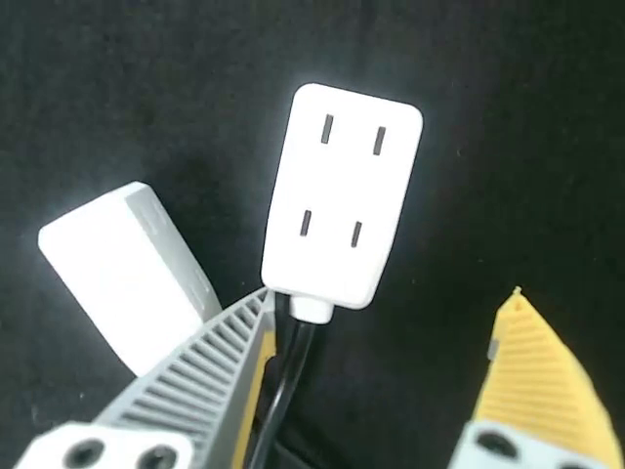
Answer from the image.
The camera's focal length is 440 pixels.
Question: What is the distance between the surface at (122,67) and the tilted side block at (122,264), measured point to point? A rough figure will do. Reply in plain English.
Answer: About 5cm.

Question: Please identify which of the white outlet socket at (341,196) and the surface at (42,271) is nearest the camera. Reply in plain English.
Answer: The white outlet socket at (341,196), it seems.

Question: Under 6.5cm from the camera, the tilted side block at (122,264)? Reply YES or NO.
Answer: NO

Question: I'd like the distance from the camera to the surface at (612,284). A rough figure will do. Reply in plain English.
Answer: That's 12cm.

Question: Estimate how far from the lens the surface at (437,126) is. A rough figure will do. Reply in plain English.
Answer: Around 11cm.

Question: Distance of the surface at (122,67) from the lens? A rough figure will do. Reply in plain English.
Answer: I'd estimate 11cm.

Question: distance the surface at (612,284) and the white outlet socket at (341,196)
A rough figure will do. Reply in plain English.
Answer: Roughly 8cm.

Question: Quick one: depth of the surface at (617,320)? A rough figure will do. Reply in plain English.
Answer: Its depth is about 12cm.

